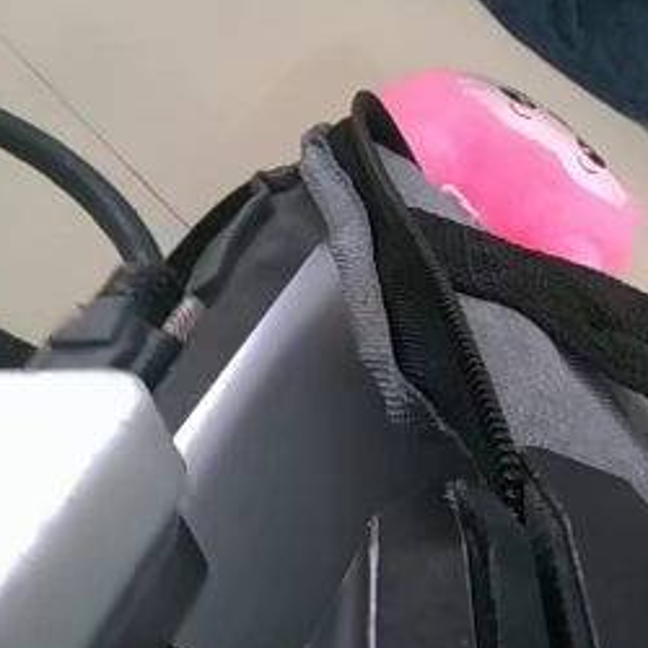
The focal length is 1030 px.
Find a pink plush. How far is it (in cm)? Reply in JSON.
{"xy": [496, 149], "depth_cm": 31.5}
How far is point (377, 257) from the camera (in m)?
0.132
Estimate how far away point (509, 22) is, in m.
0.449
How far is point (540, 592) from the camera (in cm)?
7.3
